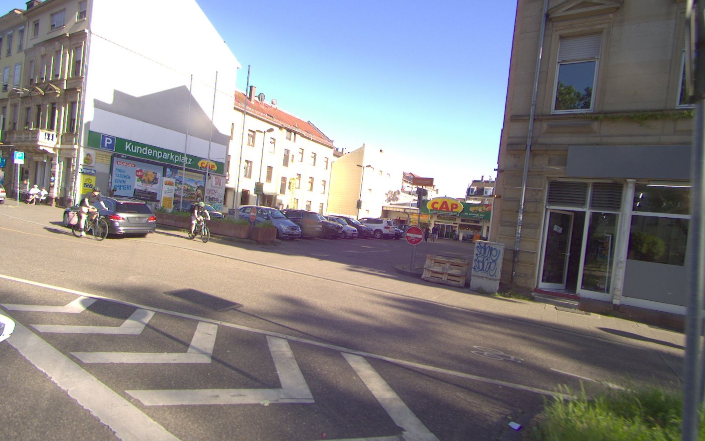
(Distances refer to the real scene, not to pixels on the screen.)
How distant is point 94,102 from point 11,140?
38.5 ft

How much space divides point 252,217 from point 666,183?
14416 millimetres

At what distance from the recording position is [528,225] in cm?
1015

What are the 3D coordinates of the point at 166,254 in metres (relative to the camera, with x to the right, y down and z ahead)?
(-5.96, 0.75, 11.47)

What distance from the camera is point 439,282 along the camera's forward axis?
36.0 feet

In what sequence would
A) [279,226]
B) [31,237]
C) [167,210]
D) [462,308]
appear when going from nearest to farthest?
[462,308] → [31,237] → [279,226] → [167,210]

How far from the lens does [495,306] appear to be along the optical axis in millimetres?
9015

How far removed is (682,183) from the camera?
854cm

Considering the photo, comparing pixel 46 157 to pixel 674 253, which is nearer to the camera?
pixel 674 253

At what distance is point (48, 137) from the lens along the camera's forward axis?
24699mm

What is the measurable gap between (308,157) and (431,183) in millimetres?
40986

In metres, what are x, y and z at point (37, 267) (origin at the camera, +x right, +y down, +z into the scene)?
(-6.20, 0.70, 7.09)

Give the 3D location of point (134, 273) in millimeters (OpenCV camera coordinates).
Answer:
(-4717, 895, 7794)

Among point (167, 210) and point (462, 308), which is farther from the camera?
point (167, 210)

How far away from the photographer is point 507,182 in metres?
10.4

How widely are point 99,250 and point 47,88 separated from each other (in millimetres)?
22776

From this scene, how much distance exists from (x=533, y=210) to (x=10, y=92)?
39874 millimetres

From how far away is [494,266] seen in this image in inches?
401

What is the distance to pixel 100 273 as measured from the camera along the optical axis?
7.29m

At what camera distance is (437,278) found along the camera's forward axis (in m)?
11.2

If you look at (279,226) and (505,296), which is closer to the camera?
(505,296)

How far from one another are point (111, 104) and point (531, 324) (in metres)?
28.5

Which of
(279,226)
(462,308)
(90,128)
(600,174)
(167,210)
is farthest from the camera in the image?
(90,128)
